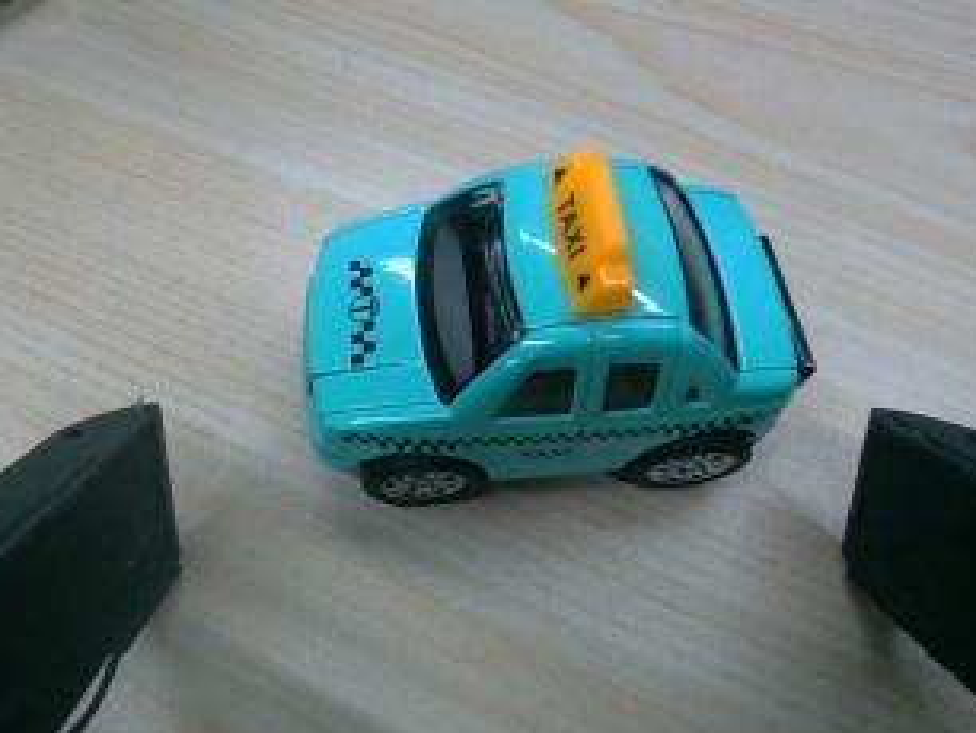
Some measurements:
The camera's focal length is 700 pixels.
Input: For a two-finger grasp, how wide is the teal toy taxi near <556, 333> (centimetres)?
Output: 4.0 centimetres
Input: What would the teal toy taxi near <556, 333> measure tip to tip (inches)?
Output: 2.5 inches
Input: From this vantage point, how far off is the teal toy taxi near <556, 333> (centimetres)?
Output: 7.7 centimetres
